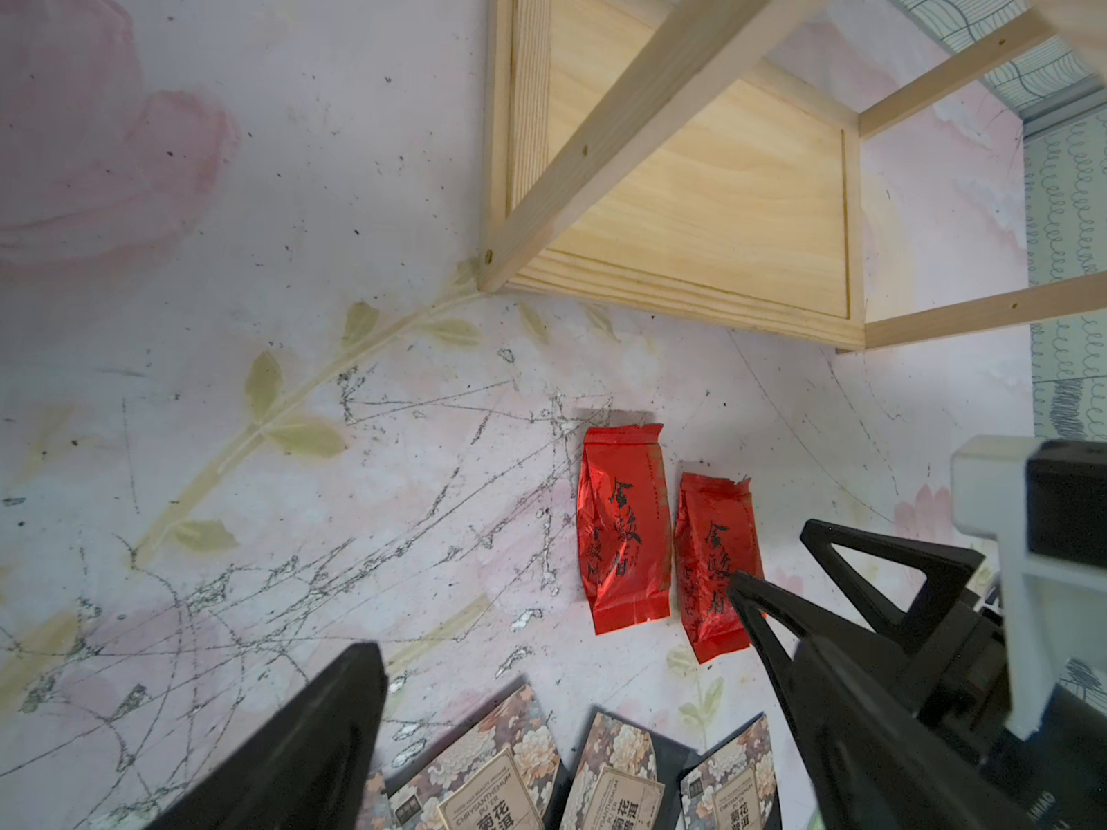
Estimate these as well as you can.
The red tea bag @ (621, 482) less wide than 5 inches?
=> yes
Estimate the camera's range to the red tea bag @ (621, 482).
=> 10.0 inches
